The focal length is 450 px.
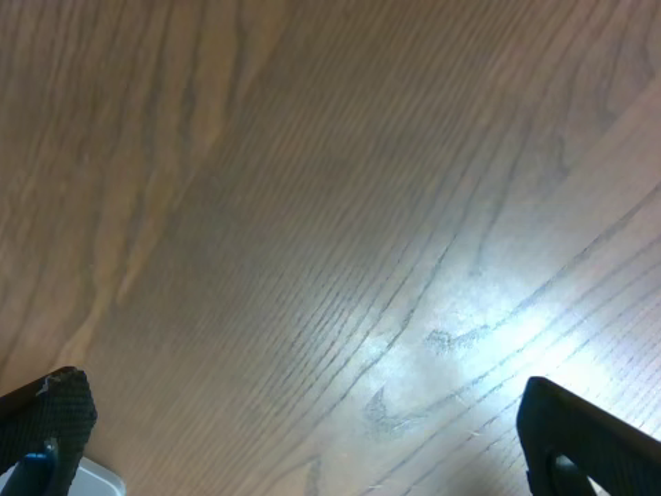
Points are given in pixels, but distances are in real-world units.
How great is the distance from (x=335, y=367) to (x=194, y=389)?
10.1cm

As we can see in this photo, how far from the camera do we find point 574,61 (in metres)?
0.248

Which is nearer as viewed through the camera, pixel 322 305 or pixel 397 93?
pixel 397 93

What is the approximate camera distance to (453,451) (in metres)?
0.327

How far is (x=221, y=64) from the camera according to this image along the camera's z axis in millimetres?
244

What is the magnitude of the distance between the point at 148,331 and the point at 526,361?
255mm

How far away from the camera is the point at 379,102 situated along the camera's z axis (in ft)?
0.828

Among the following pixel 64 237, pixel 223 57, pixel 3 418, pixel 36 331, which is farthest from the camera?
pixel 36 331

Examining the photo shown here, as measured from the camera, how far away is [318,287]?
286 millimetres

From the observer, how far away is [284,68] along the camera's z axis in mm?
245

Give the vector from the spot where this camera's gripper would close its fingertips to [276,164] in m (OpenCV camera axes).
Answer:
(-0.025, -0.084, 0.167)

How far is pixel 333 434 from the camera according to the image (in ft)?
1.058

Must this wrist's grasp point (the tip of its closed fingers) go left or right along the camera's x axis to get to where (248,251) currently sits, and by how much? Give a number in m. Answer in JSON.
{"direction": "left", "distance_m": 0.045}

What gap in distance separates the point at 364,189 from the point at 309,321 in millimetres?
94

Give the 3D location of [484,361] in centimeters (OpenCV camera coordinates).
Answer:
(10.2, 7.6, 30.5)

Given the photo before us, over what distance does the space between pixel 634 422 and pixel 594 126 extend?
0.681ft

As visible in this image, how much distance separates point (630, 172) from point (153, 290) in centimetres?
29.7

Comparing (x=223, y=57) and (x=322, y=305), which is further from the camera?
(x=322, y=305)

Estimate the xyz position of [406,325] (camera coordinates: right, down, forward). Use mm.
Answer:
(49, 51, 296)

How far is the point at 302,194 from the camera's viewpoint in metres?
0.268

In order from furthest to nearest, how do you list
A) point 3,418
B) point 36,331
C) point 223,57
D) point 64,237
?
point 36,331 → point 64,237 → point 223,57 → point 3,418

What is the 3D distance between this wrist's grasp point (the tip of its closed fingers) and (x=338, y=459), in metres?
0.264

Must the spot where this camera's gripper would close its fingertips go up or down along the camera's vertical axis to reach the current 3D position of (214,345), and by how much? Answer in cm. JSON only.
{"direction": "down", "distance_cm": 3.1}

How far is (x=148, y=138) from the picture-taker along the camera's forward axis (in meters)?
0.255

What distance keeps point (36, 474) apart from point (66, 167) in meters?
0.226

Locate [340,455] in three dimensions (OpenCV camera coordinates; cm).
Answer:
(0.7, 15.2, 32.8)

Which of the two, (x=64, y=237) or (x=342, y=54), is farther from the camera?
(x=64, y=237)
